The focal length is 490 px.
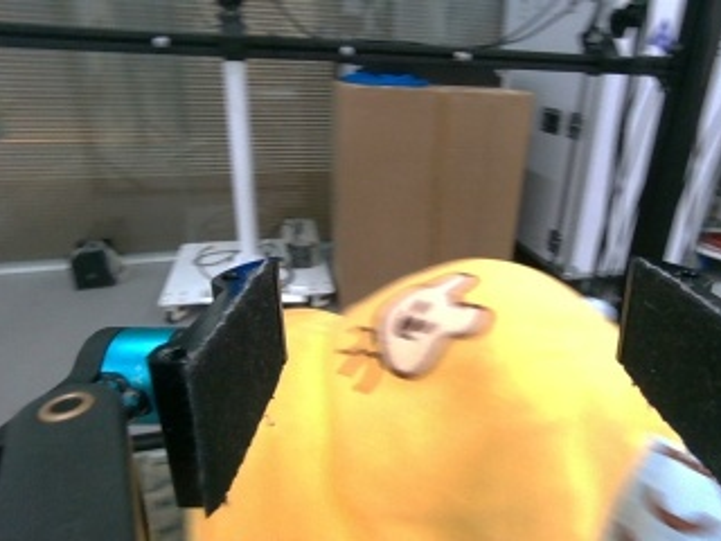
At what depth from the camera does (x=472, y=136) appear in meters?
1.78

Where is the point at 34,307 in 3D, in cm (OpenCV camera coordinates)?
(-115.7, 13.3, 184.4)

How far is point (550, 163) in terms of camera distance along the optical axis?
2.09 metres

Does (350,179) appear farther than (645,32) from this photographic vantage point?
Yes

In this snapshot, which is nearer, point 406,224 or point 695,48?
point 695,48

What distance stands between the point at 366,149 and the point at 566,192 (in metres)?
0.91

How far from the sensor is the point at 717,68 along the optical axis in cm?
111.1

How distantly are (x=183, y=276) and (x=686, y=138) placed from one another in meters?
1.66

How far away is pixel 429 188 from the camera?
180.6 cm

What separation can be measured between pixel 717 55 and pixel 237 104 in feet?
4.14

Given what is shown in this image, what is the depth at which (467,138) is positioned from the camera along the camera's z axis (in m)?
1.78

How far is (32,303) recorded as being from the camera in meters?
1.88

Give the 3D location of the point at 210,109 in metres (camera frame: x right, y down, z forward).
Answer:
(-0.596, -0.648, 2.020)

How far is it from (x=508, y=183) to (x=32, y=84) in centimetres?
179.2

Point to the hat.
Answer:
(463, 449)

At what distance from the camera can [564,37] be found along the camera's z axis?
1834 millimetres

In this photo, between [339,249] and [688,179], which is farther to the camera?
[339,249]

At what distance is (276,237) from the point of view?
218.9cm
